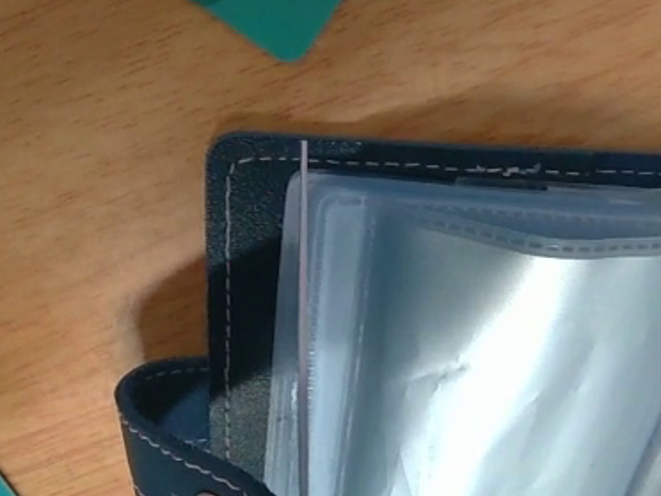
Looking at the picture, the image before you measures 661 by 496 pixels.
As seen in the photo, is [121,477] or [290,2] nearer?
[290,2]

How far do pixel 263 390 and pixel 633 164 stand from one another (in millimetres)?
70

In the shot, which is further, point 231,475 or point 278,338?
point 278,338

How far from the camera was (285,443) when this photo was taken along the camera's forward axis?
12.3 centimetres

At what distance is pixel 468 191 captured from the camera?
0.330 ft

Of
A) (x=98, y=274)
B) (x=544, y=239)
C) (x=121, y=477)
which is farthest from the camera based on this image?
(x=121, y=477)

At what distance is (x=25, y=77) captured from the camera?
0.327 feet

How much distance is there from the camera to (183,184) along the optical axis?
0.355ft

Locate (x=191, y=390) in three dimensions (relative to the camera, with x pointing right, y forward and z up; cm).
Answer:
(-2.5, 12.2, -2.5)

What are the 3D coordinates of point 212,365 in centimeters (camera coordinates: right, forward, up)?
(-2.0, 11.9, -2.0)

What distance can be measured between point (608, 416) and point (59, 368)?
0.307ft

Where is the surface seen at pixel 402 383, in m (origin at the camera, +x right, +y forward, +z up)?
(0.011, 0.103, -0.020)

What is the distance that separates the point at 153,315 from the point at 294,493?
4.1cm

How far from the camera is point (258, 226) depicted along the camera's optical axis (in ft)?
0.357

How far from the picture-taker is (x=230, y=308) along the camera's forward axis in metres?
0.114

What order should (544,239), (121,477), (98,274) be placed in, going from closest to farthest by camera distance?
(544,239) → (98,274) → (121,477)

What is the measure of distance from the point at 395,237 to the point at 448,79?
2.5 cm

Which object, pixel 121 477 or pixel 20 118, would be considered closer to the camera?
pixel 20 118

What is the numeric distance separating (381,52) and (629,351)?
0.056 meters

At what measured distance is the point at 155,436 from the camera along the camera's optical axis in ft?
0.333

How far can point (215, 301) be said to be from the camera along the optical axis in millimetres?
114

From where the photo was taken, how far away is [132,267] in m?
0.114
